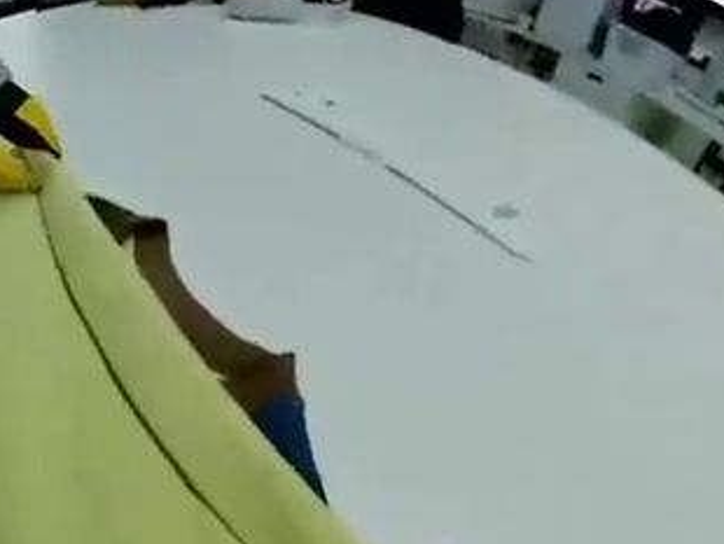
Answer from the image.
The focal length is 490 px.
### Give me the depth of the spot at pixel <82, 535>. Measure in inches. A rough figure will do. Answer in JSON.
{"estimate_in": 4}

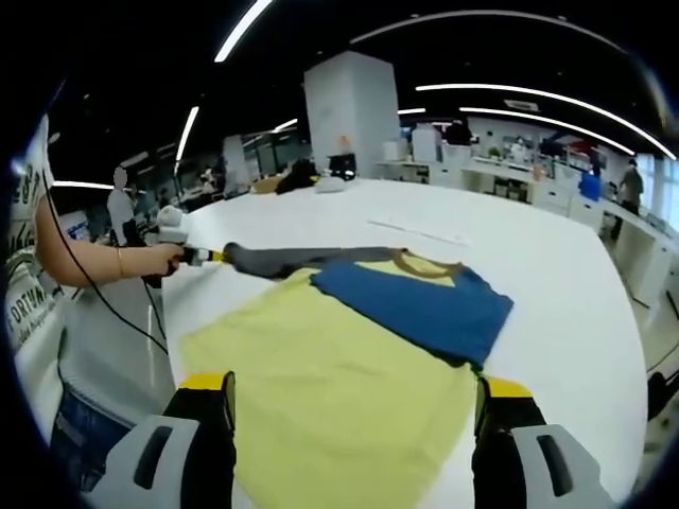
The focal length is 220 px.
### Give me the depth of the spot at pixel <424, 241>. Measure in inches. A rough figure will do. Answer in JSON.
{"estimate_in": 19}

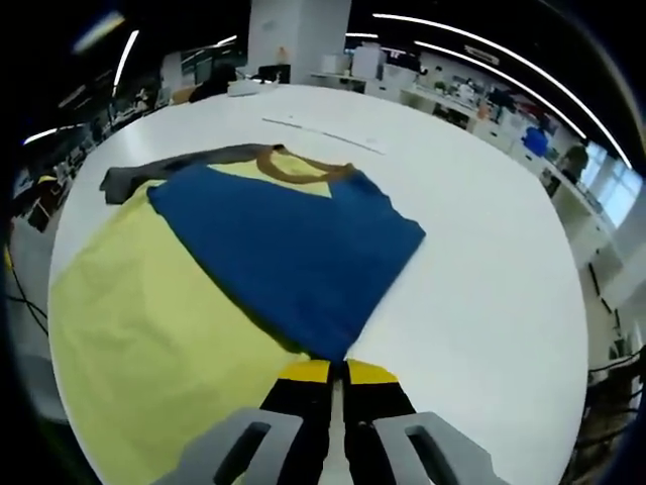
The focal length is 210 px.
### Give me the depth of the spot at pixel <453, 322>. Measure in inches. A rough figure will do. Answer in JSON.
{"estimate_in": 6}

